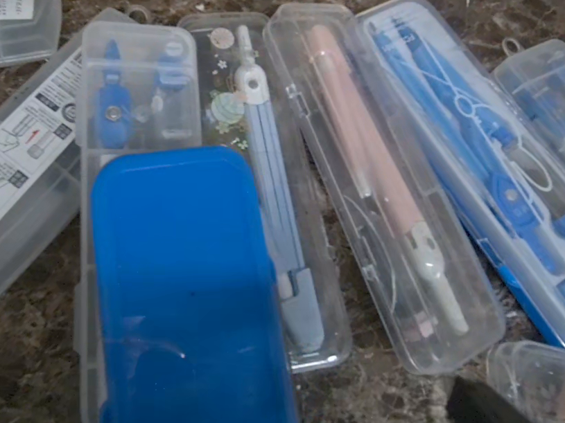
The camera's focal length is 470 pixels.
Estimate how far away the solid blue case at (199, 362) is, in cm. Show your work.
Real span ≈ 4.9 cm
Endpoints: (106, 377), (283, 349)
Span in pixels = √((283 - 106)² + (377 - 349)²) = 179 px
Depth = focal length × real span / span in pixels = 470 × 4.9 / 179 = 12.9 cm
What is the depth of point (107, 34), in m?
0.17
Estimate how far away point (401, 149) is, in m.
0.19
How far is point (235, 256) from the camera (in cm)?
13.7
